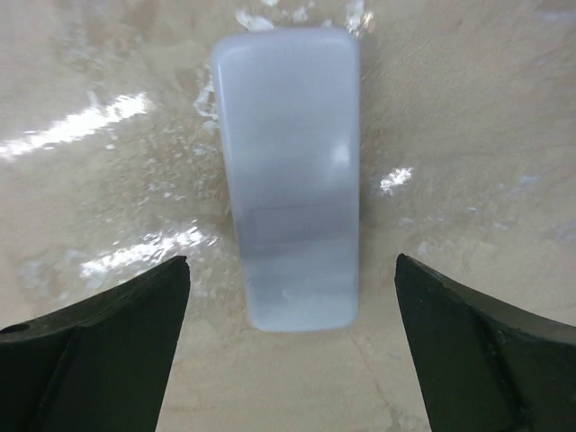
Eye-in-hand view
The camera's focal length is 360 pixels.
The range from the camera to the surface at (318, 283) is 6.2 inches.
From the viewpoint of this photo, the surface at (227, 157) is 5.4 inches away.
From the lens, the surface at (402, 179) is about 6.4 inches away.
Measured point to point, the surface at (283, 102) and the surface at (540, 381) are 4.2 inches apart.
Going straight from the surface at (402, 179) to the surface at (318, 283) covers 2.4 inches.
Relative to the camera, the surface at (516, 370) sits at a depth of 2.7 inches.
